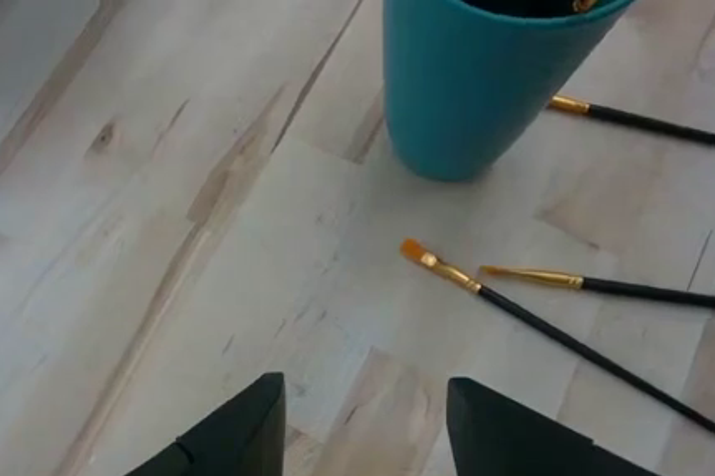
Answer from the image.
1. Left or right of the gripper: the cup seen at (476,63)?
Should be right.
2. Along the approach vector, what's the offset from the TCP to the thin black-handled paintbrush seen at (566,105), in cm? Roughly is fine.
That'd be 20 centimetres.
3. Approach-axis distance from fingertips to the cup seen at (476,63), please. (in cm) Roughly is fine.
Around 9 centimetres forward.
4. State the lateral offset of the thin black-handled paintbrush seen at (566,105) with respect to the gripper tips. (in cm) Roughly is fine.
Approximately 12 centimetres right.
